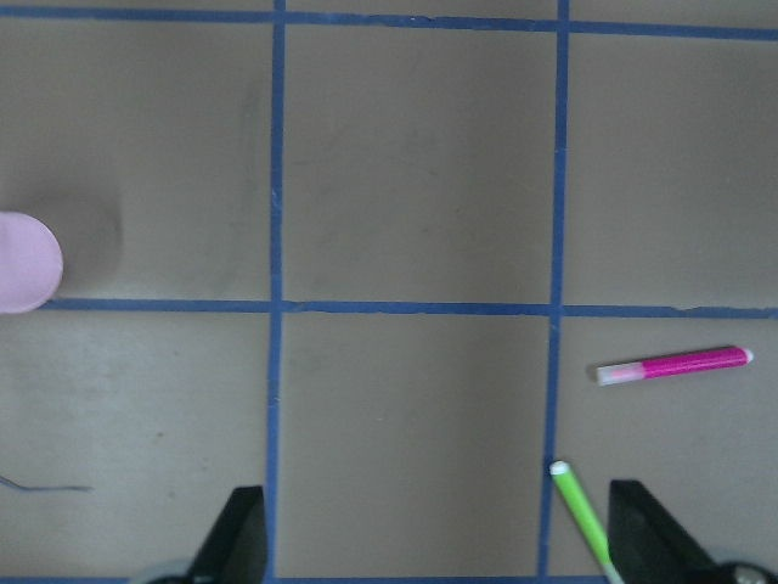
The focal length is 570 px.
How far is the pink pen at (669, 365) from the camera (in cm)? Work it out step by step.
True span: about 13.8 cm
Edge pixels: (597, 376), (753, 354)
Span in pixels = sqrt((753 - 597)^2 + (376 - 354)^2) = 158 px
Depth = focal length * true span / span in pixels = 570 * 13.8 / 158 = 49.8 cm
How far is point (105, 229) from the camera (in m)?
0.47
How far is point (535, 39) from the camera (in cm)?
47.6
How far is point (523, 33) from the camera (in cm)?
47.5
